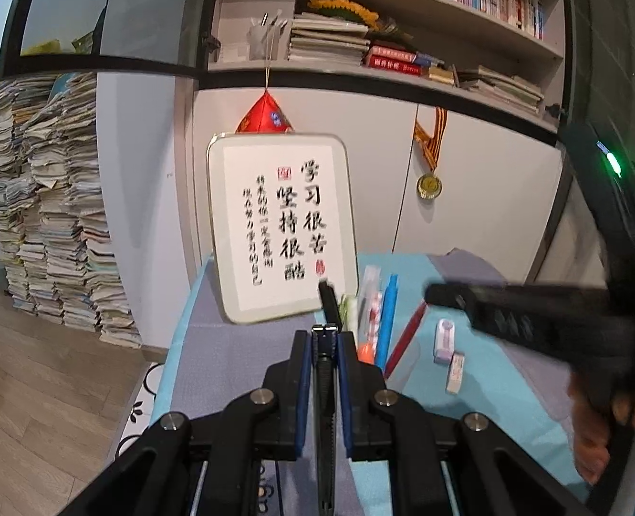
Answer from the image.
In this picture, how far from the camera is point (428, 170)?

around 66.8 centimetres

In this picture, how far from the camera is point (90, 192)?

around 64.2 centimetres

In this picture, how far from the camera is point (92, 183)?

around 62.6 centimetres

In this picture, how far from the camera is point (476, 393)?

around 27.7 centimetres

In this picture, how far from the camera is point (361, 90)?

around 59.6 centimetres

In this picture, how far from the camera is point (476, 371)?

around 30.8 centimetres

